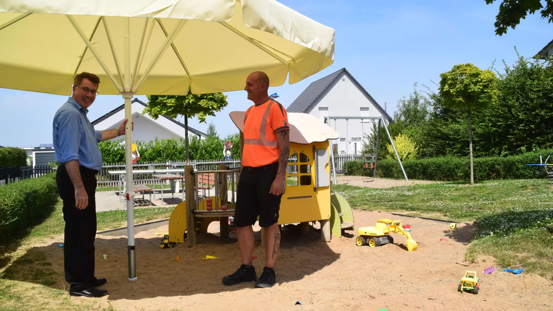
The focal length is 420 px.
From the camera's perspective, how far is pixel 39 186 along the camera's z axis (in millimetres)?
8633

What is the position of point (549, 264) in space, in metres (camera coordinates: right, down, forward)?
(2.47, 0.98, 3.80)

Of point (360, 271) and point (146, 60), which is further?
point (146, 60)

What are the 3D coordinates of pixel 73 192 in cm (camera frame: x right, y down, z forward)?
(-172, 32, 355)

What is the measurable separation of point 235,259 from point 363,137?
1095 inches

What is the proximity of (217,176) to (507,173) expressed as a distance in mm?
14432

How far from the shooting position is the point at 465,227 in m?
6.45

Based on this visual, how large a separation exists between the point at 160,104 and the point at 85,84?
1379 centimetres

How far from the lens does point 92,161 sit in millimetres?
3676

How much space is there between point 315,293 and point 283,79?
2629mm

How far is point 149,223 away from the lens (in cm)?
761

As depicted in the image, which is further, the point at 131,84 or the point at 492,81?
the point at 492,81

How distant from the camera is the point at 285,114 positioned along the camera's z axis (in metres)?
3.90

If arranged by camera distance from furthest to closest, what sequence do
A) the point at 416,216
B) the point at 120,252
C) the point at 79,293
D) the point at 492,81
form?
the point at 492,81 → the point at 416,216 → the point at 120,252 → the point at 79,293

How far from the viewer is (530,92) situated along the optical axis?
17.6 metres

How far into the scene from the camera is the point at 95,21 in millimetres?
4586

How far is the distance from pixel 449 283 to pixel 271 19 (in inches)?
109

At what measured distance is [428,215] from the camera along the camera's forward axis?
7.88 m

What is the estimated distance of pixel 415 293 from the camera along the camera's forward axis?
352 cm

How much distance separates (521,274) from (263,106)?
2772 millimetres

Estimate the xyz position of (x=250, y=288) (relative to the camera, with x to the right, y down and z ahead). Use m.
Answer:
(-0.23, 1.19, 3.78)

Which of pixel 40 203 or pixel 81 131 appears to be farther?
pixel 40 203

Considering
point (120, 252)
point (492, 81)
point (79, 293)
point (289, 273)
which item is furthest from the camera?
point (492, 81)
